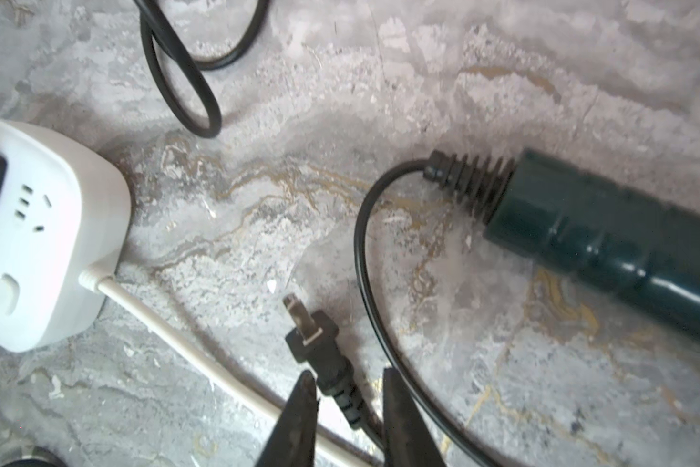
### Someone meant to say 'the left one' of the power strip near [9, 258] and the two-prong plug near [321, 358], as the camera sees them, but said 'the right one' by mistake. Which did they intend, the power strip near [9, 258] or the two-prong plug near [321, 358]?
the power strip

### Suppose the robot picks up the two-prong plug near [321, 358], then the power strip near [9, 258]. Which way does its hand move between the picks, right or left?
left

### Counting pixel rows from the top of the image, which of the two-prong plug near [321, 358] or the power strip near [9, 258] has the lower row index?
the power strip

